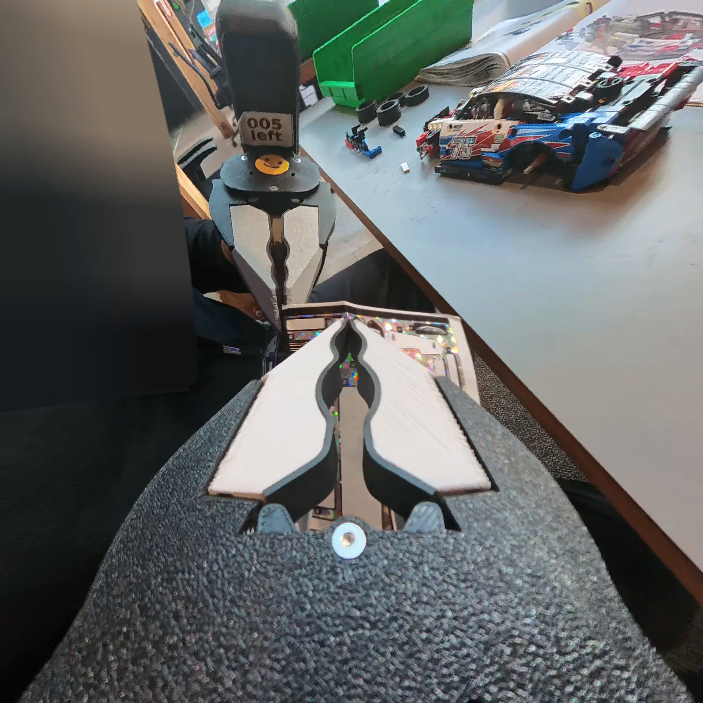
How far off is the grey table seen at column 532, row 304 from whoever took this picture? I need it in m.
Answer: ~0.230m
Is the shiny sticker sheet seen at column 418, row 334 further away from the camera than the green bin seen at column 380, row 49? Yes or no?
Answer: no
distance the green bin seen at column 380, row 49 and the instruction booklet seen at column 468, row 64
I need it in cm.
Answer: ~18.9cm
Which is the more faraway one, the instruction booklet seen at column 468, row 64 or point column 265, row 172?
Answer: the instruction booklet seen at column 468, row 64
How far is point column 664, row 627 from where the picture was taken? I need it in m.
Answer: ~0.222m
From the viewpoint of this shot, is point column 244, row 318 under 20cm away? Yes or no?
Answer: no
